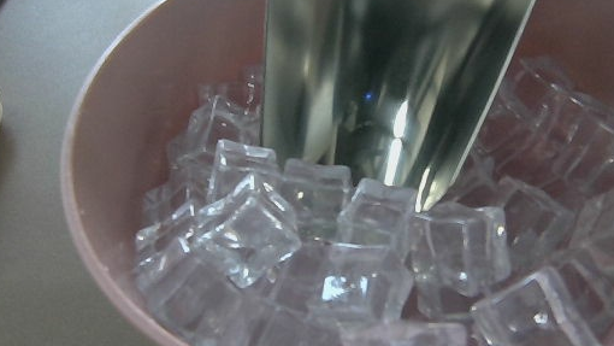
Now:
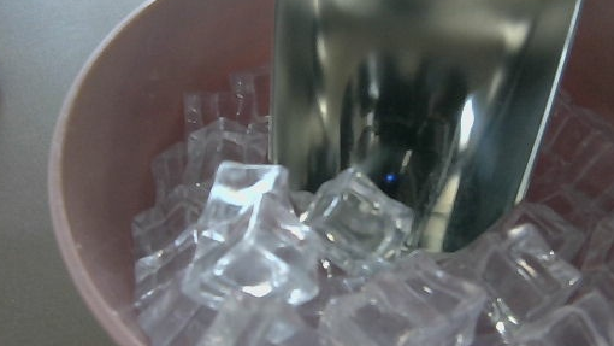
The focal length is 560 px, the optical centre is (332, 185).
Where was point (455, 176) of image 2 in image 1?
moved
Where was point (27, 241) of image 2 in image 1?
[45, 296]
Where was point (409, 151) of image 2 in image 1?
moved
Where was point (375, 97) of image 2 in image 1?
moved
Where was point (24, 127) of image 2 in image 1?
[39, 176]
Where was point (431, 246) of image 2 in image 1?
moved
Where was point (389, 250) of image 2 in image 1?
moved
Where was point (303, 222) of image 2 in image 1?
moved
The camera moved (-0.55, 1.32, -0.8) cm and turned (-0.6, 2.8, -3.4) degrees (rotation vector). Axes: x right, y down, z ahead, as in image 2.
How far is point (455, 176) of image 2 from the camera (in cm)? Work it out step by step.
In image 1: it moved, so can't triangulate
Depth ≈ 17.9 cm
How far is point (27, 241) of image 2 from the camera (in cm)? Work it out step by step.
In image 1: (45, 296)
Lens distortion: small
With the camera's turn undone = (45, 296) rotated by (0.6, -2.8, 3.4) degrees = (4, 274)
Parallax in y = 274 - 241 = 33 px
Pixels from centre = 274 - 185 = 89 px
Depth = (focal length × move down - pixels from centre × move ahead) / parallax = (560 × 1.32 - 89 × (-0.8)) / 33 = (739.2 - (-71.2)) / 33 = 810.4 / 33 = 24.6 cm
